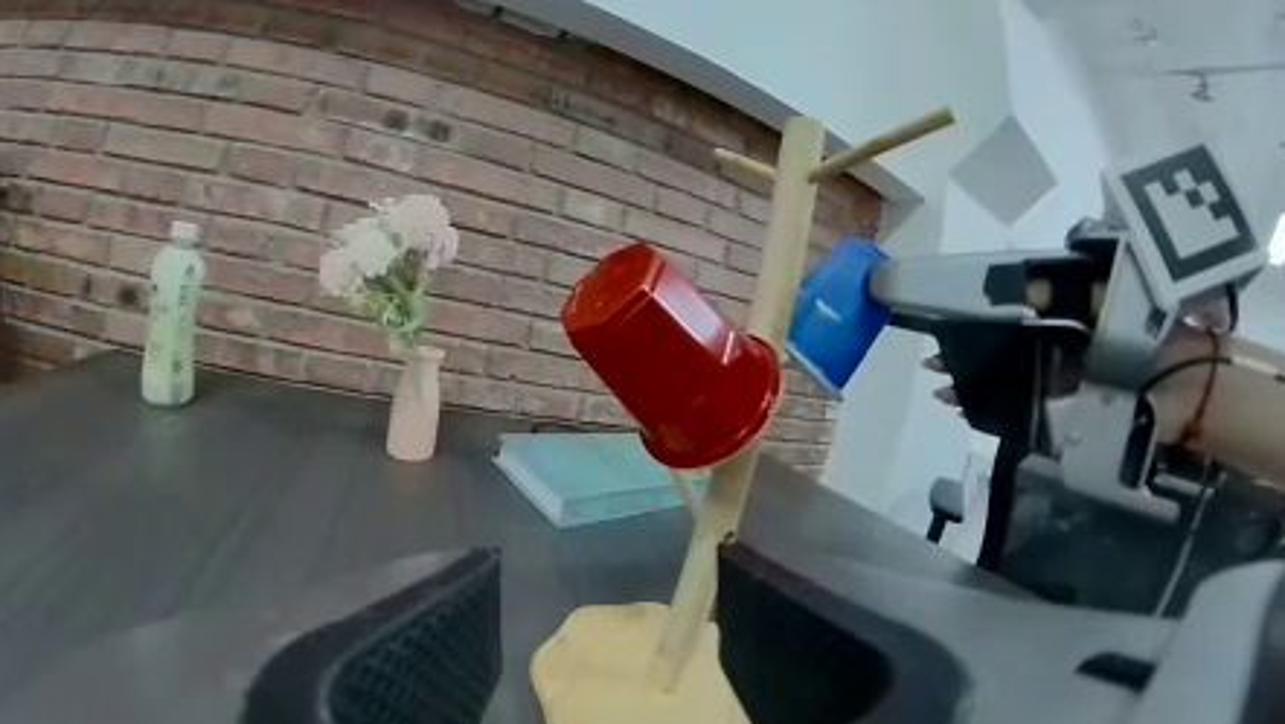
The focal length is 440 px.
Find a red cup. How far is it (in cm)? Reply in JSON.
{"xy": [699, 385], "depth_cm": 16.0}
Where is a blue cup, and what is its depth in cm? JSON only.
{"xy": [835, 327], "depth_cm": 20.7}
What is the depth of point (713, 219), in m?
0.855
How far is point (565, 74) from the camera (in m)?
0.711
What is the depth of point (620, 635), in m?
0.260
